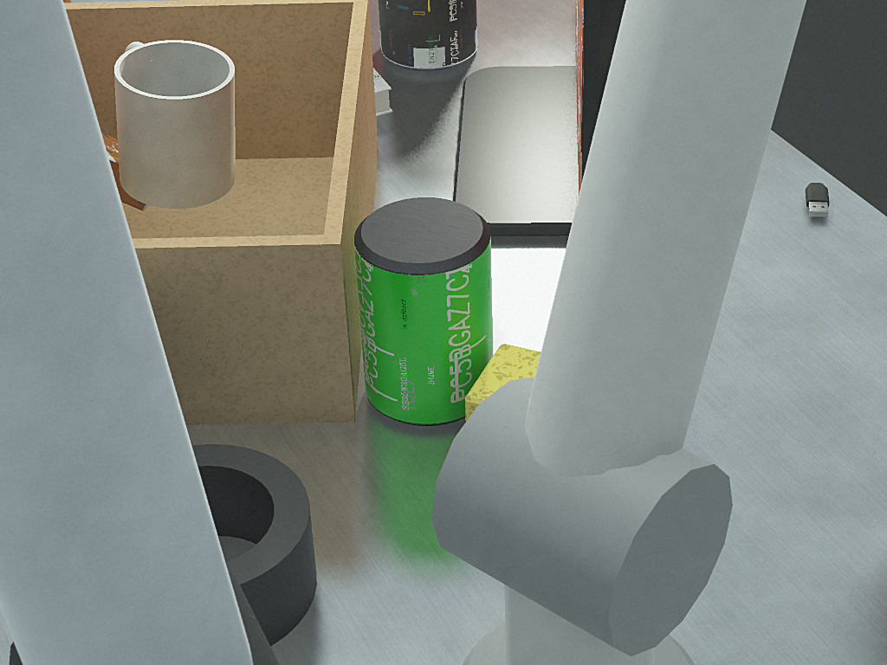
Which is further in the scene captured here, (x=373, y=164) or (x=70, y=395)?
(x=373, y=164)

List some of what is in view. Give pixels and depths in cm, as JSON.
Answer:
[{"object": "mug", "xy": [175, 131], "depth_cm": 106.9}, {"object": "can", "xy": [424, 307], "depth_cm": 95.4}]

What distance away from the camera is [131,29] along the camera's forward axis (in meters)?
1.191

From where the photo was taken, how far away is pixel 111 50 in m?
1.201

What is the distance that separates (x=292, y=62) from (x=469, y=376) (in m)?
0.318

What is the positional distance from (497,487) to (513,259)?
0.441 meters

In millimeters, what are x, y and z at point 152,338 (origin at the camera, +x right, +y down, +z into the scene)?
(-87, 2, 537)

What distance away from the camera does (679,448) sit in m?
0.714

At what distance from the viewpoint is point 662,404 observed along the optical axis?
2.268 ft

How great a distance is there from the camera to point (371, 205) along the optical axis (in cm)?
117.3

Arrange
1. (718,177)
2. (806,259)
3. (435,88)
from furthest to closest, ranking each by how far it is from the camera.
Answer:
(435,88) > (806,259) > (718,177)

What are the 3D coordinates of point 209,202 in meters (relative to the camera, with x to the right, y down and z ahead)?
(-0.145, -0.081, 1.109)

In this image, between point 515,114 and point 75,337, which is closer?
point 75,337

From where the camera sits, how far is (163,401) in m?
0.547

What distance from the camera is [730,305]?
1092 millimetres

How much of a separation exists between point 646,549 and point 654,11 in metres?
0.204

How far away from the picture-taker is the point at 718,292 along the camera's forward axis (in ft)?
2.255
